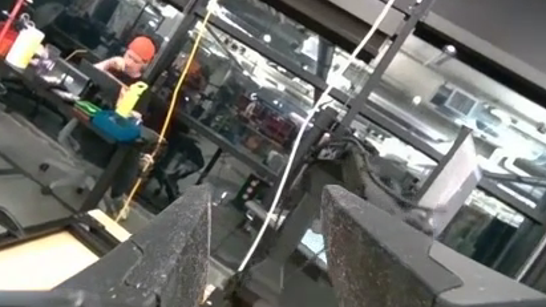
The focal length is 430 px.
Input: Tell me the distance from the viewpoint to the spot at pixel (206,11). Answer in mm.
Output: 3411 millimeters
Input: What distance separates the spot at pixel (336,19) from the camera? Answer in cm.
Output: 331.7 centimeters
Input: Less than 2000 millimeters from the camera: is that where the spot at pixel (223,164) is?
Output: Nope
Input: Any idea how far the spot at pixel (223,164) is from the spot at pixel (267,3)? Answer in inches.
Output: 54.2 inches
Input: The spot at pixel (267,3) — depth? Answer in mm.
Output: 3477 millimeters
